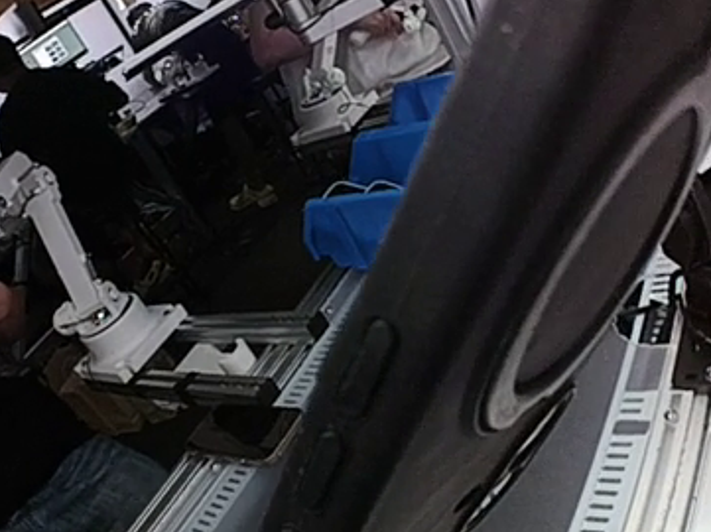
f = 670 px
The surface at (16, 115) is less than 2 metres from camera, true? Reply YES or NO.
NO
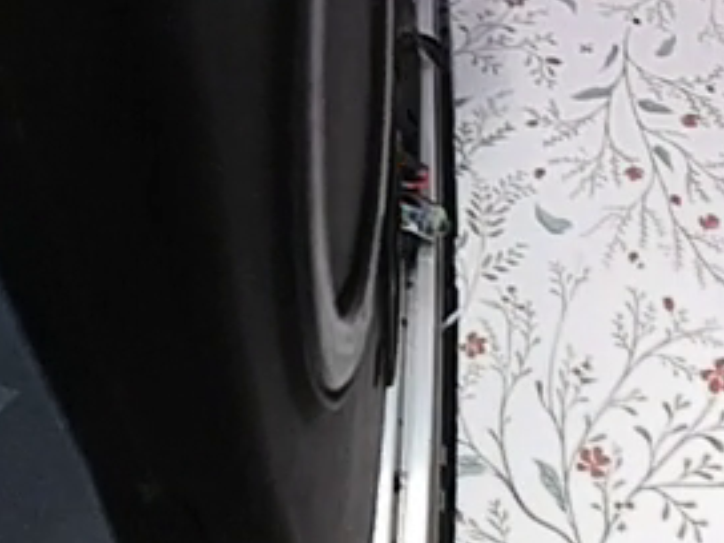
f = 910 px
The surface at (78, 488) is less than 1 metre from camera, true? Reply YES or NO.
YES
